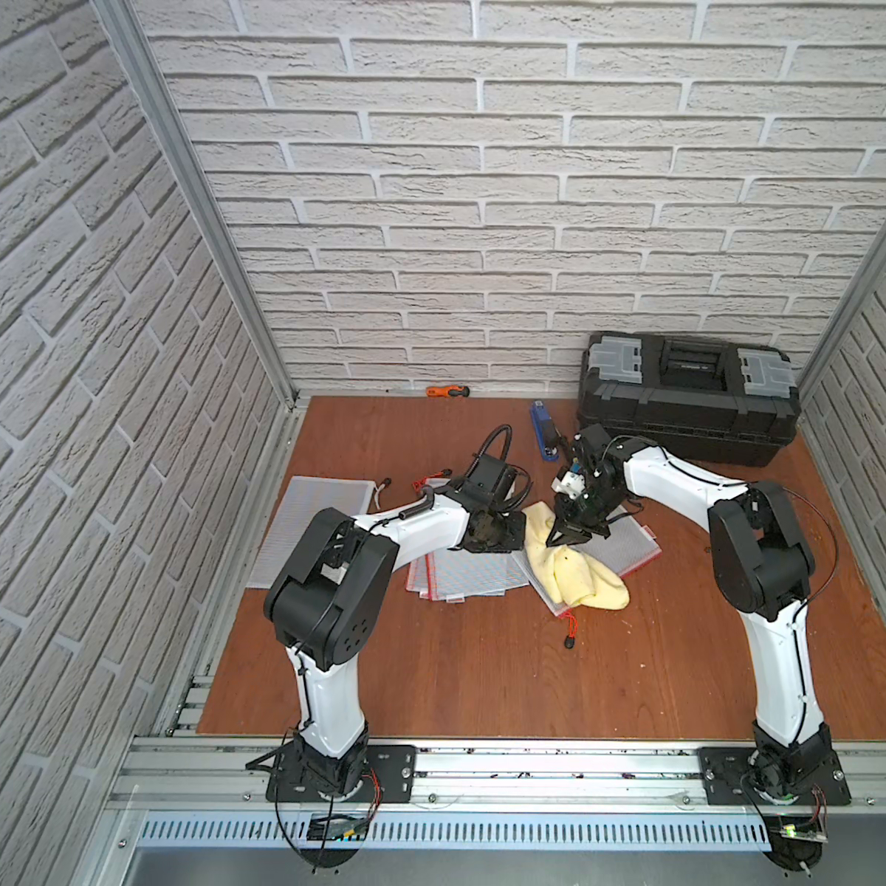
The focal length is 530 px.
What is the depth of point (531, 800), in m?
0.750
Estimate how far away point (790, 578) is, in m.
0.587
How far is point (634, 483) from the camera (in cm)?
74.6
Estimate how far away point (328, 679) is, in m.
0.538
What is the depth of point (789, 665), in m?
0.616
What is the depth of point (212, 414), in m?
0.965
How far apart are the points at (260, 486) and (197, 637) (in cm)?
31.8
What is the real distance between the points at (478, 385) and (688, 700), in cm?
76.7
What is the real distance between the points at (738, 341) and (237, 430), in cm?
105.4
